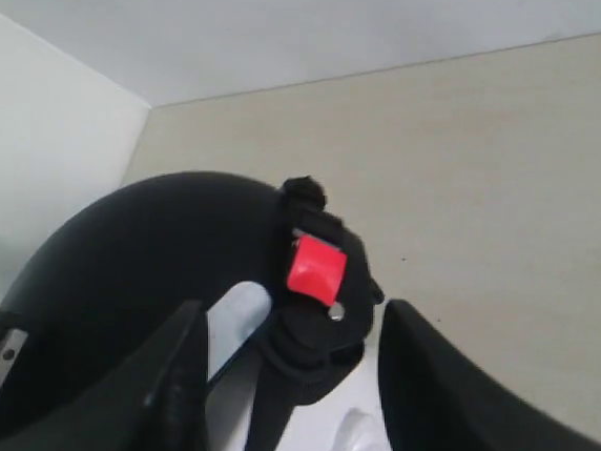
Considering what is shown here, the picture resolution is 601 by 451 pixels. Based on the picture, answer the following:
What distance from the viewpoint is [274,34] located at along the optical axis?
69.6 cm

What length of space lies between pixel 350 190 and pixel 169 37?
379 mm

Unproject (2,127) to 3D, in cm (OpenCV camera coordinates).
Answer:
(-52.5, -17.3, 91.1)

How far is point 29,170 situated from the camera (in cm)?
94.8

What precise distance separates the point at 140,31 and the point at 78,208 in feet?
1.296

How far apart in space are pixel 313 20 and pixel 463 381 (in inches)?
24.61

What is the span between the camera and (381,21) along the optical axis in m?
0.607

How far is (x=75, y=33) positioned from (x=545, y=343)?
84.0 centimetres

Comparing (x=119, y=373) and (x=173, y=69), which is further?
(x=173, y=69)

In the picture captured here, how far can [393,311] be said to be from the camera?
11.2 cm

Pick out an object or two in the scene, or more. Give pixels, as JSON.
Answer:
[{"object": "helmet shell", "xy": [121, 273]}]

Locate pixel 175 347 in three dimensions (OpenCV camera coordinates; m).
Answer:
(-0.022, 0.021, 0.093)

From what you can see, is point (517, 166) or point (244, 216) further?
point (517, 166)

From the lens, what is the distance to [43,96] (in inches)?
37.95

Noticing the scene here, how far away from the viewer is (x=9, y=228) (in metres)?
0.923

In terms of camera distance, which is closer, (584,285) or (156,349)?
(156,349)

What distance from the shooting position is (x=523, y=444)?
6.7 cm

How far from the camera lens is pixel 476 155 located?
580mm
